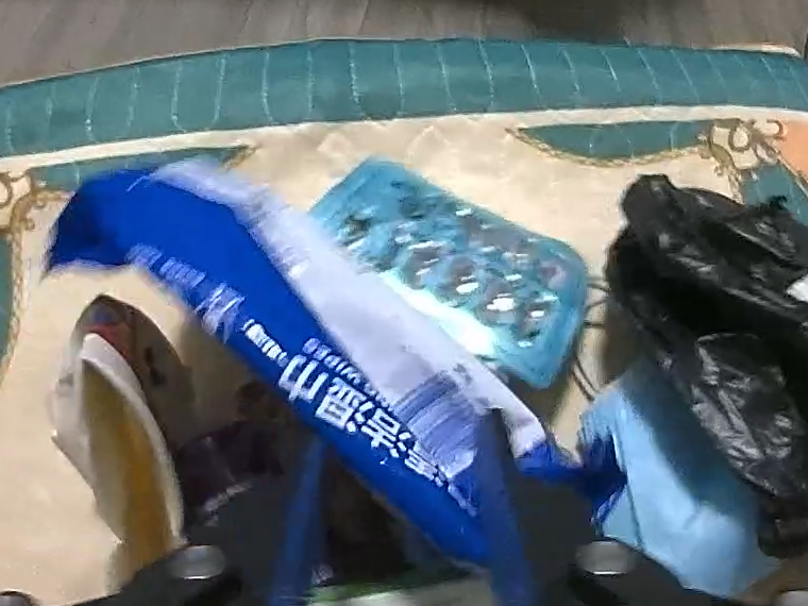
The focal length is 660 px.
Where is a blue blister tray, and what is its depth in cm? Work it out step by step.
Position in the image: (508, 290)
Edge pixels: (322, 197), (578, 330)
Size in pixels = √((578 − 322)² + (330 − 197)²) = 288 px
True size ≈ 10.2 cm
Distance = focal length × true size / size in pixels = 660 × 10.2 / 288 = 23.4 cm
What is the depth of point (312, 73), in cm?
26.4
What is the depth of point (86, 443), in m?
0.119
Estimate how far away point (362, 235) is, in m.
0.226
